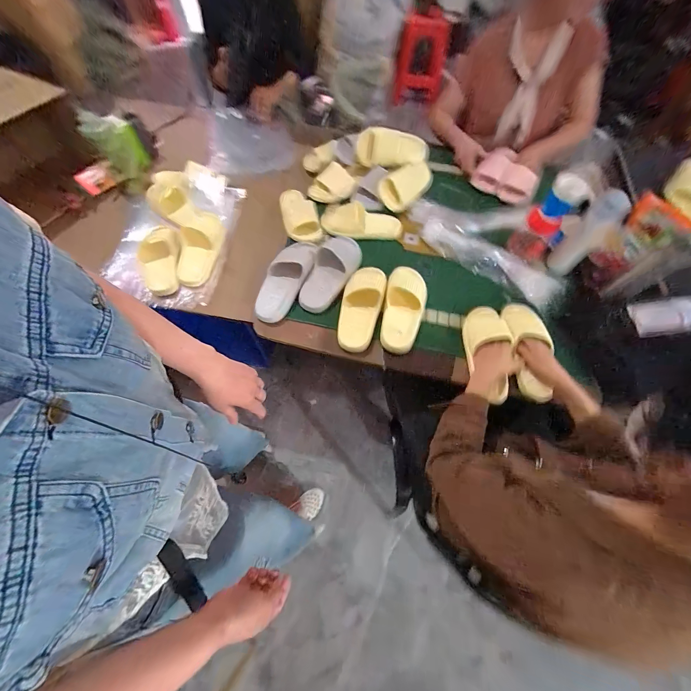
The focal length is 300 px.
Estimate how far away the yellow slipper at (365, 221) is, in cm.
94.1
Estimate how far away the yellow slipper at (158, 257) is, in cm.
86.5
